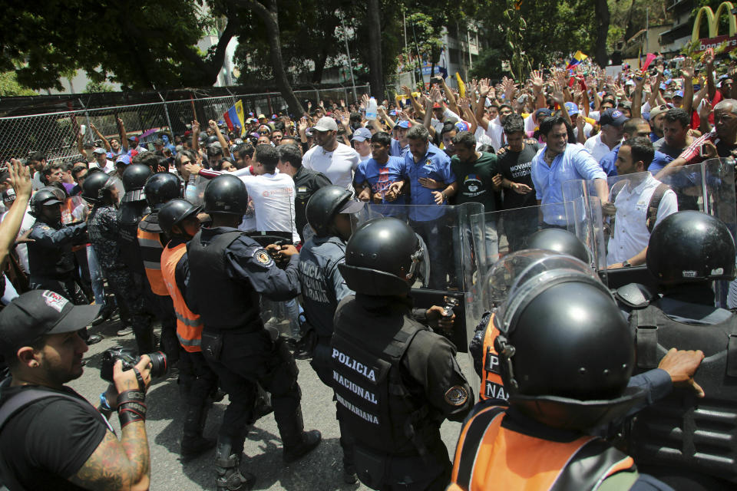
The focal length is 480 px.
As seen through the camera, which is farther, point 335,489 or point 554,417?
point 335,489

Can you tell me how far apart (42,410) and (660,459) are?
2249mm

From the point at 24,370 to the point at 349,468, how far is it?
2.11 m

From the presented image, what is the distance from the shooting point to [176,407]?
4.59 metres

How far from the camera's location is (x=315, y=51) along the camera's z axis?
30.0 meters

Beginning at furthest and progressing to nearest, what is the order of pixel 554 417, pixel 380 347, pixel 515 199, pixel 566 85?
pixel 566 85
pixel 515 199
pixel 380 347
pixel 554 417

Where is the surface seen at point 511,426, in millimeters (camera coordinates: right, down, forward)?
(369, 466, 1240)

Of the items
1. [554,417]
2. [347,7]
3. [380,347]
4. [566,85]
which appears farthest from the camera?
[347,7]

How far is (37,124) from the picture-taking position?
36.3 feet

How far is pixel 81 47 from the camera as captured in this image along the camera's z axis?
2002 cm

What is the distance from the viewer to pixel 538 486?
1106 mm

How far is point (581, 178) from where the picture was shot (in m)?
4.57

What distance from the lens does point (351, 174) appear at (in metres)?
6.54

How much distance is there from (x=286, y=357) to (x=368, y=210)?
4.01 feet

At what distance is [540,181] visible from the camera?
193 inches

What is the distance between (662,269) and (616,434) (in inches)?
30.1

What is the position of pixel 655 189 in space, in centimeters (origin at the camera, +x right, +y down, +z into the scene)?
(196, -38, 328)

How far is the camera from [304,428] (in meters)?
4.00

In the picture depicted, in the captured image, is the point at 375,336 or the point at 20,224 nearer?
the point at 375,336

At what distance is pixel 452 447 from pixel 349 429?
1.52m

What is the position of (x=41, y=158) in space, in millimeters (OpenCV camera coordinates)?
(-6949, -1849, 10219)

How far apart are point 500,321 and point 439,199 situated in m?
3.89
